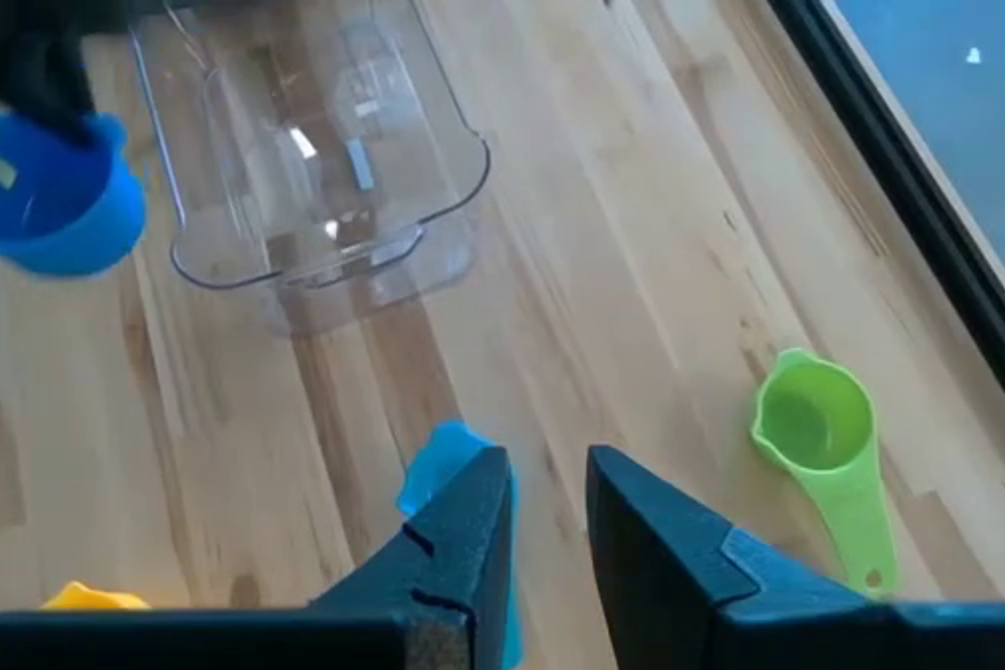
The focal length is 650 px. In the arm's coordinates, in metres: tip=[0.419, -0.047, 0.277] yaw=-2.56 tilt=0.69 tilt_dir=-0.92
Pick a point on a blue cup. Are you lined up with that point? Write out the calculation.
Blue cup: at (61, 223)
Where the gripper would land if it went straight down: (539, 553)
Offset right in the picture ≈ -0.229 m
Offset up in the picture ≈ 0.145 m
Picture right, in the arm's axes = (cos(yaw), sin(yaw)) = (cos(-2.56), sin(-2.56)) = (-0.836, -0.549)
Picture up, in the arm's axes = (-sin(yaw), cos(yaw)) = (0.549, -0.836)
Move = offset right × picture right + offset up × picture up = -0.229 × (-0.836, -0.549) + 0.145 × (0.549, -0.836) = (0.271, 0.005) m
Goal = tip + move = (0.419, -0.047) + (0.271, 0.005) = (0.690, -0.042) m
Distance to move = √(0.271² + 0.005²) = 0.271 m
Lined up (within 0.02 m)? 0.271 ≥ 0.02, so no
